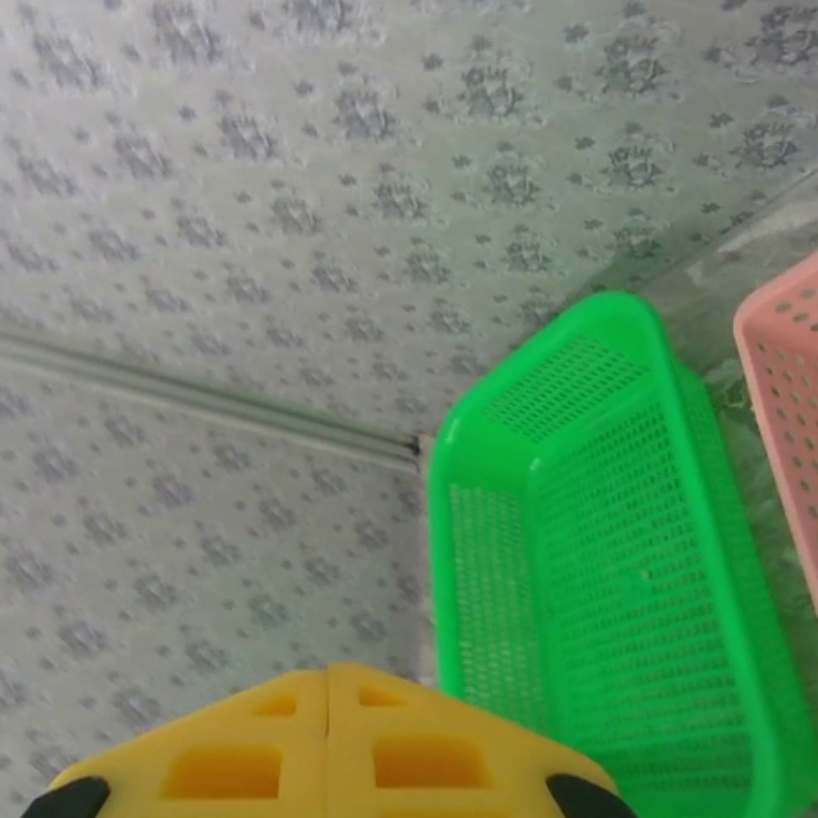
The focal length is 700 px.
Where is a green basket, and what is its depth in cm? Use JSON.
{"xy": [608, 621], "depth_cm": 54.6}
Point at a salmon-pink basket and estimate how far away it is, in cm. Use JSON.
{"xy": [811, 331], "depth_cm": 42.1}
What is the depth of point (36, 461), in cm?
74.6
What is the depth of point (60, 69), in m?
0.473
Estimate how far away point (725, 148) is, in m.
0.492
